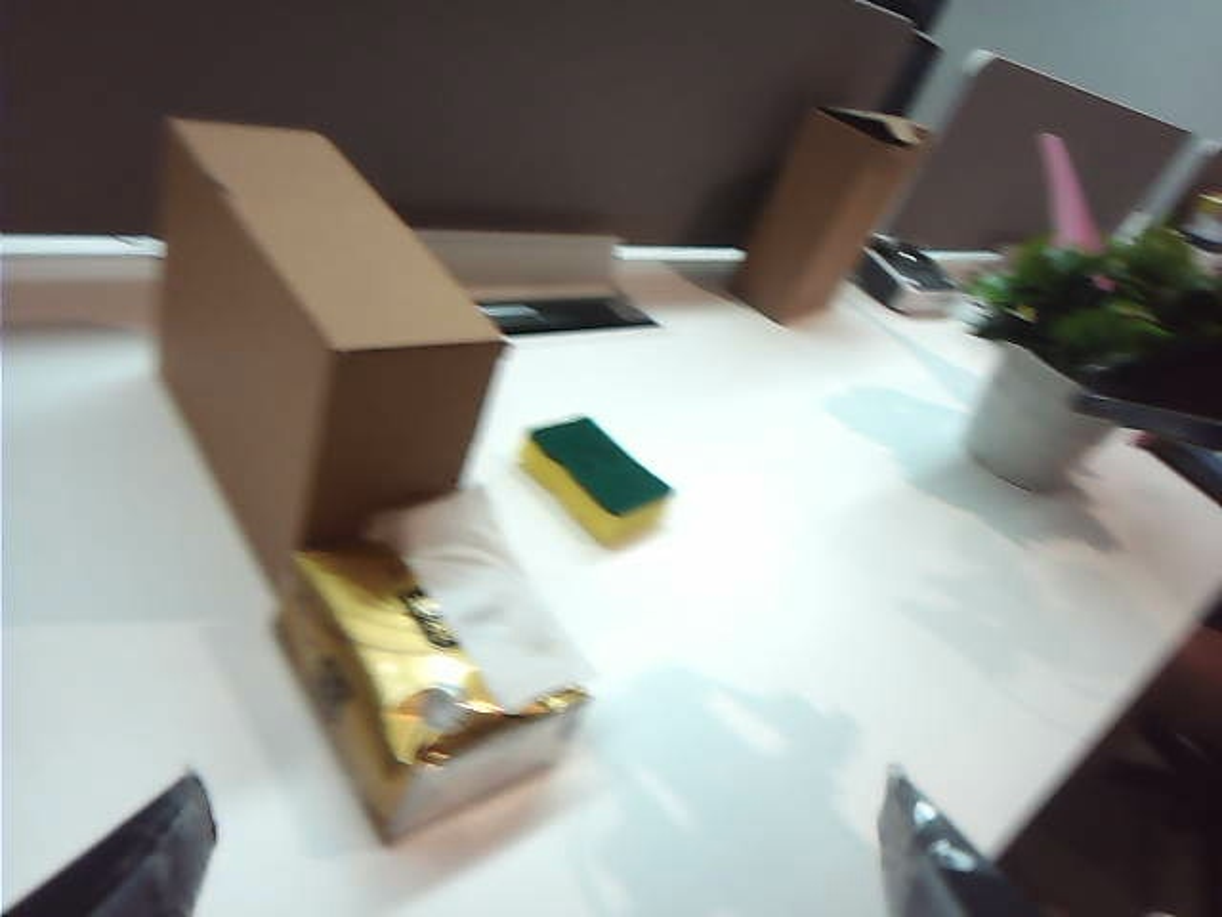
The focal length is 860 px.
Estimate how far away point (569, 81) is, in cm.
81.6
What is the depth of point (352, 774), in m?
0.402
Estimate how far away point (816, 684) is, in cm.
57.8
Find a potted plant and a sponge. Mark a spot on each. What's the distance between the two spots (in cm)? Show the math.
Potted plant: at (1072, 310), depth ≈ 87.3 cm
Sponge: at (613, 495), depth ≈ 61.5 cm
Difference in the image plane ≈ 48.8 cm
Depth difference = 87.3 − 61.5 = 25.8 cm
Distance = √(difference in the image plane² + depth difference²) = √(48.8² + 25.8²) = 55.2 cm
